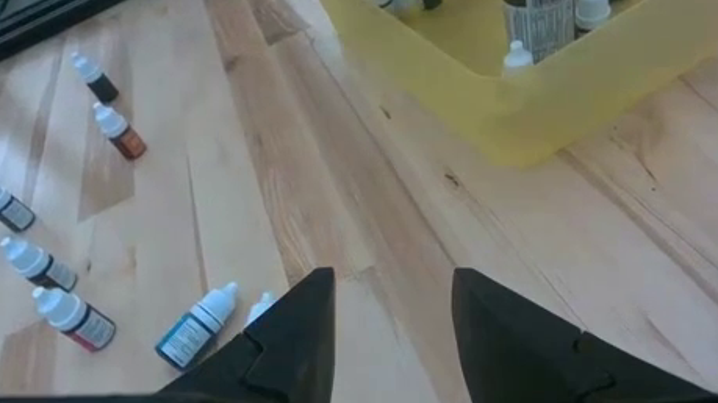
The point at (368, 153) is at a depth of 310 mm.
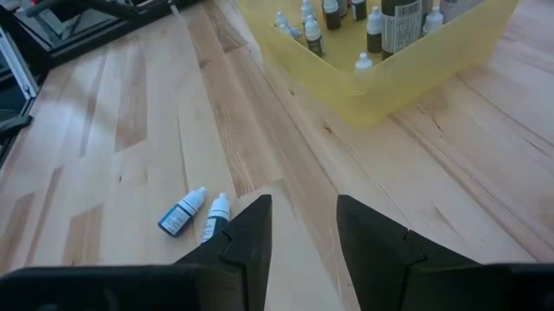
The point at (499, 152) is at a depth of 206 mm.
